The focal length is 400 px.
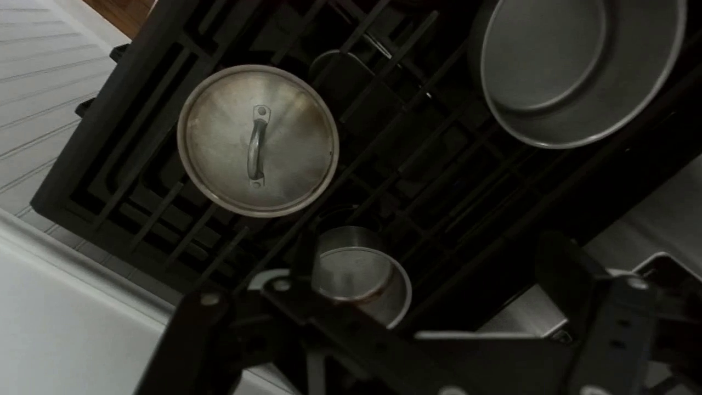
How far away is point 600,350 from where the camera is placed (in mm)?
82

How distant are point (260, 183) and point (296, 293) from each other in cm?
41.2

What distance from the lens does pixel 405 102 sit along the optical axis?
50.0cm

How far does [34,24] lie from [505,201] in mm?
1057

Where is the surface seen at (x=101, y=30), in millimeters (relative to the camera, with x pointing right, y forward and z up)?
(-676, 1080, 456)

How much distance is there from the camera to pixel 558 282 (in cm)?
14.4

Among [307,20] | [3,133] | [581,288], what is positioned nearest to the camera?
[581,288]

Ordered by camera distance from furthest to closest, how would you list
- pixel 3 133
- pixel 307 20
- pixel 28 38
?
1. pixel 28 38
2. pixel 3 133
3. pixel 307 20

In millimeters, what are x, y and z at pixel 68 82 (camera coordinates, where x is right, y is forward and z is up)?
(-602, 851, 249)

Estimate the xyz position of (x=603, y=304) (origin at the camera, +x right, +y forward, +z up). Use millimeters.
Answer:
(62, 100, -26)

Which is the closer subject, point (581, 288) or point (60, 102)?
point (581, 288)

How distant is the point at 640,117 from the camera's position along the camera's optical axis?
0.504m

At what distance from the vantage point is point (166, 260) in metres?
0.568

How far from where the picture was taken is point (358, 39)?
458mm

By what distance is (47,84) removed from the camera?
2.616 ft

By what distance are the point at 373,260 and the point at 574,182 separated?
299 mm

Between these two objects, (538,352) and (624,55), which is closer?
(538,352)

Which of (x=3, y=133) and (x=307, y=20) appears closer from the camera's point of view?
(x=307, y=20)

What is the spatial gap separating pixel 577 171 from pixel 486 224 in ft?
0.453

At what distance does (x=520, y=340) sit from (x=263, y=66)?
418mm

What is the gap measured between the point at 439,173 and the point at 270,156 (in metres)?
0.225

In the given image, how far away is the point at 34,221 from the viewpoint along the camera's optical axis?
1.898 feet

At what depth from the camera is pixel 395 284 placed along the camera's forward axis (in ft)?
1.919
